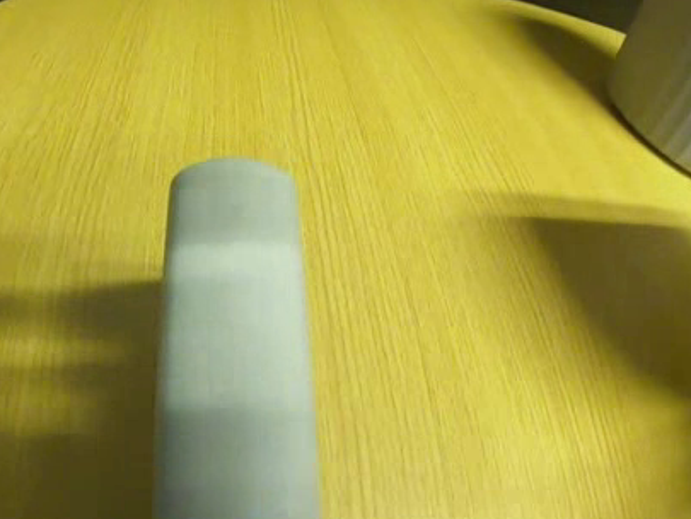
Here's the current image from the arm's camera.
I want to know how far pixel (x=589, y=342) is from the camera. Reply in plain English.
It's about 0.288 m away.
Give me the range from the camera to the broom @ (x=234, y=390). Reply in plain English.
About 0.112 m from the camera.
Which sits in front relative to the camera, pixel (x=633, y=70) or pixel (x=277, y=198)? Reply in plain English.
Looks like pixel (x=277, y=198).
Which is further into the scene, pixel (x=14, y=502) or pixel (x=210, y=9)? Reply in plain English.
Pixel (x=210, y=9) is further away.
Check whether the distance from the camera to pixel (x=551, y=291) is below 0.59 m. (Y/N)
Y
